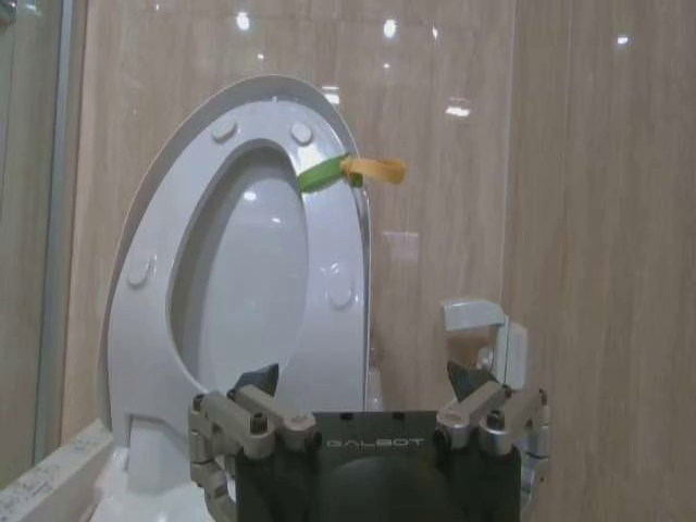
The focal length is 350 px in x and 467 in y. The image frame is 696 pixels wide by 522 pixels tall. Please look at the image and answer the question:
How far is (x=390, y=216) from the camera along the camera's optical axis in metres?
0.852

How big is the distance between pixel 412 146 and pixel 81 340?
0.911m

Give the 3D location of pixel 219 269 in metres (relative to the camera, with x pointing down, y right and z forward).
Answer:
(0.005, -0.217, 0.577)

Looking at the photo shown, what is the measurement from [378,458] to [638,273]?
1.356ft

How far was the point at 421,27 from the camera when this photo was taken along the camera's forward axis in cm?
85.3

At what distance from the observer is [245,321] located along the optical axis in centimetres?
55.8

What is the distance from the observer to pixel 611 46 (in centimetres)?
46.1

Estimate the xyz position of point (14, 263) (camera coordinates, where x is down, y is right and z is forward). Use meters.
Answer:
(-0.002, -0.795, 0.819)

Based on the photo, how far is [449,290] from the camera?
0.824 meters

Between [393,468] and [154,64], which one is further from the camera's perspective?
[154,64]

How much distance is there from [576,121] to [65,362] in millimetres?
1182

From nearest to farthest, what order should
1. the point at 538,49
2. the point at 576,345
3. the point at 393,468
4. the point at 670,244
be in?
the point at 393,468 → the point at 670,244 → the point at 576,345 → the point at 538,49

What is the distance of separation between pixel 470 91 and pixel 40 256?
3.637 ft

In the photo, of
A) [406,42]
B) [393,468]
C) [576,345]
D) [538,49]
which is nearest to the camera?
[393,468]

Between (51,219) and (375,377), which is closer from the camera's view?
(375,377)

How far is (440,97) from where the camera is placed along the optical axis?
847mm

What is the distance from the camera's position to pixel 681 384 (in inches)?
12.70

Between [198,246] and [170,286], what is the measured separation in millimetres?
71

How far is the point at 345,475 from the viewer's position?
0.107 metres

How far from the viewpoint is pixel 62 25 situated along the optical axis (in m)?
0.874

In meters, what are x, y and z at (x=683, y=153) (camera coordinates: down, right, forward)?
(-0.081, 0.325, 0.337)

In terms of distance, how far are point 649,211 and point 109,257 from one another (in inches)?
42.36

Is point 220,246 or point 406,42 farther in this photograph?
point 406,42
